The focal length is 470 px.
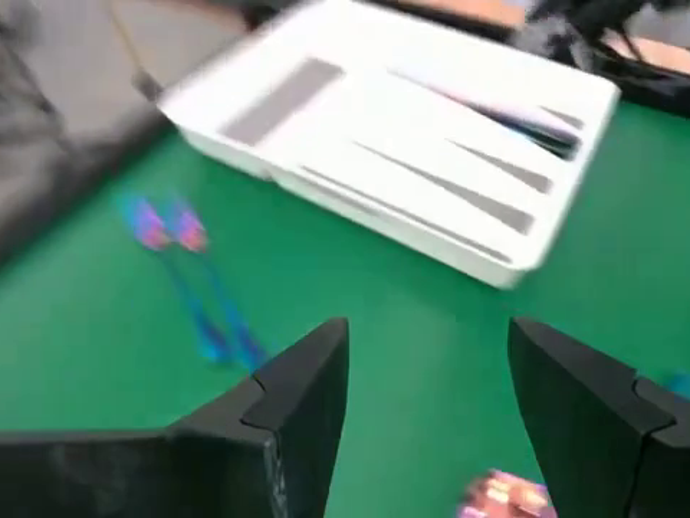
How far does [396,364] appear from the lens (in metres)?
0.364

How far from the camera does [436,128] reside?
1.630 feet

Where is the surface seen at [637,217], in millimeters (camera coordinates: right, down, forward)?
(300, -42, 450)

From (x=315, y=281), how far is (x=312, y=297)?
0.016 m

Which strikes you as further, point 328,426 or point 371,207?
point 371,207

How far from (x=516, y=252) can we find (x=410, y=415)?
0.168m

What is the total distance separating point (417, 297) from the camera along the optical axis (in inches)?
15.83

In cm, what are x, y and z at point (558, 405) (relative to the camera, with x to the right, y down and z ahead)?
(3.8, 2.6, 7.9)

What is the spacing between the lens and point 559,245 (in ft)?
1.414

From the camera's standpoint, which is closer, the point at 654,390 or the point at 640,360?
the point at 654,390

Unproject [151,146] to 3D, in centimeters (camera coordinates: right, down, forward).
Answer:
(-20.9, -12.3, 53.0)

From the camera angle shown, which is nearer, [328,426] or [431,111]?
[328,426]

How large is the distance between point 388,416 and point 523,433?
0.326ft

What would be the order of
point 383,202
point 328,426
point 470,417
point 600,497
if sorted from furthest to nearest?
point 383,202
point 470,417
point 328,426
point 600,497

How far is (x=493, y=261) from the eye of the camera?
1.177 ft

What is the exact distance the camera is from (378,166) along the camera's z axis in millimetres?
454

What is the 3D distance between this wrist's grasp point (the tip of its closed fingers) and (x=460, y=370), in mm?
270

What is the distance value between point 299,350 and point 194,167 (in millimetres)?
460

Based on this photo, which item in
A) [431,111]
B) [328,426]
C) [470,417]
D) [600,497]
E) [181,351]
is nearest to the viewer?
[600,497]

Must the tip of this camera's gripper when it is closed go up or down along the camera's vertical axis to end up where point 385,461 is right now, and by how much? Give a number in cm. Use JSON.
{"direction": "down", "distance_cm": 12.0}

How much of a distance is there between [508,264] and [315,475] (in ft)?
1.027

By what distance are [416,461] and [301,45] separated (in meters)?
0.525

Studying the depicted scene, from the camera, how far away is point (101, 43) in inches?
94.62

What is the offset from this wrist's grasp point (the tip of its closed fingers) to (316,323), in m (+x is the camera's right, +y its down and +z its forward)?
(-0.043, 0.033, 0.282)

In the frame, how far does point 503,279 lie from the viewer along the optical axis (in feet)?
1.236

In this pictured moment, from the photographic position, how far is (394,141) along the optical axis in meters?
0.486

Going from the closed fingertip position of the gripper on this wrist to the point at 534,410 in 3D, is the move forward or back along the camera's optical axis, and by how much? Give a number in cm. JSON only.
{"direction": "back", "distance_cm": 1.9}
